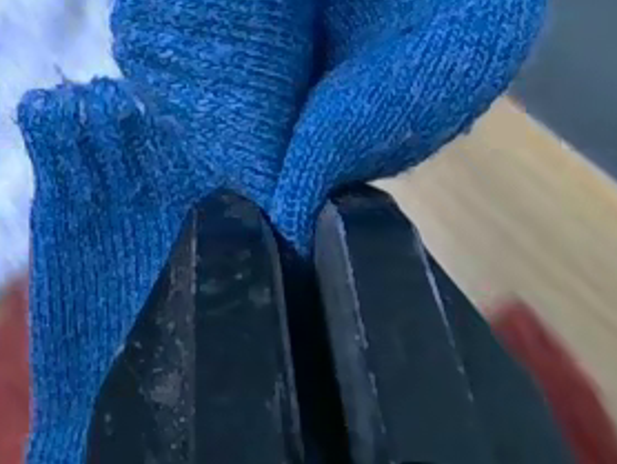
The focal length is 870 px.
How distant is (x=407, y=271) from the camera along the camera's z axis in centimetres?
7.7

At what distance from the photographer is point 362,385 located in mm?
67

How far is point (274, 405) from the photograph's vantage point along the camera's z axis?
0.210ft

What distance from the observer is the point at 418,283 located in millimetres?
76

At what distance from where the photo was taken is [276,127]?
9.8cm

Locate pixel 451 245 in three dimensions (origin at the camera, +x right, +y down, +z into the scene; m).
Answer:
(0.036, 0.003, 0.231)

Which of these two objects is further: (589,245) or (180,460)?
(589,245)

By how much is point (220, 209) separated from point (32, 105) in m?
0.038

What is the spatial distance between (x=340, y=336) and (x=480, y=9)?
4.0cm

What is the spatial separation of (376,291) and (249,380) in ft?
0.047

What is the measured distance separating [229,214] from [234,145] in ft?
0.051

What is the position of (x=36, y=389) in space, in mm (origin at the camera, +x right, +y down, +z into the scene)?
(-36, 21, 115)

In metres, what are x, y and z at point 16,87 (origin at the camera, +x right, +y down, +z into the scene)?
(-0.091, -0.044, 0.261)

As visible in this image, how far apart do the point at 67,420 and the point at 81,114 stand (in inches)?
1.51

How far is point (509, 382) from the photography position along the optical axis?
0.233 ft

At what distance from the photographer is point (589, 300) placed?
0.725 feet

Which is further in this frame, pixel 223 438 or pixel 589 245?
pixel 589 245

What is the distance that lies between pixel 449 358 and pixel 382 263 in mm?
12

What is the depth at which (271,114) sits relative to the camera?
0.099 metres

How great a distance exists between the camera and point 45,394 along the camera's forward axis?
0.113m
